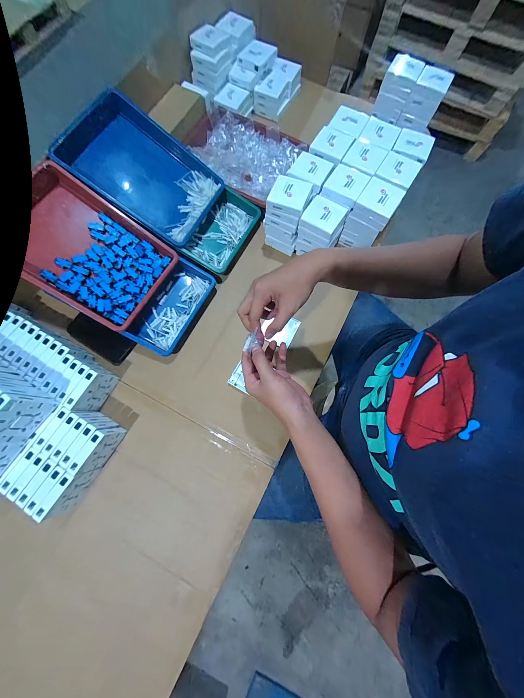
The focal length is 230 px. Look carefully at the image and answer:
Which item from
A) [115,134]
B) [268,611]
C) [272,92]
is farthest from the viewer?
[268,611]

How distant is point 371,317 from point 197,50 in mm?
873

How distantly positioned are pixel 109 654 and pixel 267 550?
0.730 meters

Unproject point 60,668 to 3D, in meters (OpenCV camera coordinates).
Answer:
(-0.402, 0.637, 0.453)

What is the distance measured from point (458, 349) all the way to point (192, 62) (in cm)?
99.2

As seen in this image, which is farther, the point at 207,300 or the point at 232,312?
the point at 232,312

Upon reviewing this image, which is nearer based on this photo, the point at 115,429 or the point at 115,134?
the point at 115,429

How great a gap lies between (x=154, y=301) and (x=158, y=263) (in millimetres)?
92

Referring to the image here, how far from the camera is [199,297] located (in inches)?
23.61

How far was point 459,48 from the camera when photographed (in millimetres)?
1370

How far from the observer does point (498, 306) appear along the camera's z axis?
219 mm

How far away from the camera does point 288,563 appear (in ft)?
3.513

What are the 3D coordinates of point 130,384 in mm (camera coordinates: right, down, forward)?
(-320, 86, 555)

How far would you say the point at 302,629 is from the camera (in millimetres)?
1039

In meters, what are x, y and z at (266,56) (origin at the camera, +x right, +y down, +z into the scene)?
(0.013, -0.877, 0.681)

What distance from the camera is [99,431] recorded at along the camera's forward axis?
0.449 meters

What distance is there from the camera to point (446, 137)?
160.6 centimetres

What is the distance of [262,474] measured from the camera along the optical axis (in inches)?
20.09

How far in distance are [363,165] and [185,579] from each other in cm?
100.0

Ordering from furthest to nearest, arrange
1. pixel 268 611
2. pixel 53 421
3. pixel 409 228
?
pixel 409 228 → pixel 268 611 → pixel 53 421

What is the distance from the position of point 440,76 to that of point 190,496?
1233 millimetres

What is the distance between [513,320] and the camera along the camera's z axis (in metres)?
0.197

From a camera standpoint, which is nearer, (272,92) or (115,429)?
(115,429)
